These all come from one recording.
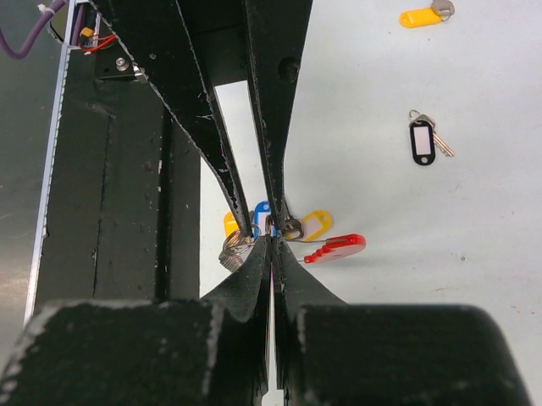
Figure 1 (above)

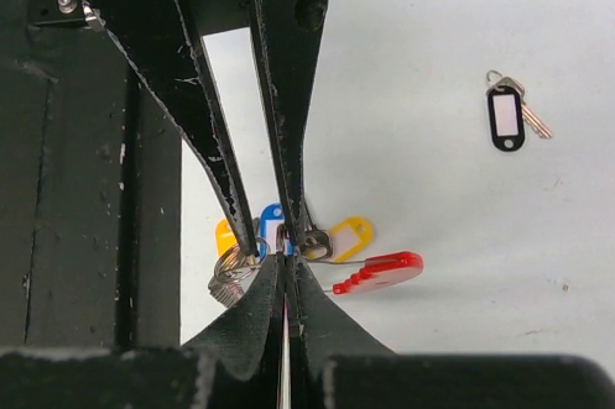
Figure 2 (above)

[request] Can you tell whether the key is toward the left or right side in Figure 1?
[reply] Right
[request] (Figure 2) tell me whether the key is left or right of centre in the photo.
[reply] Right
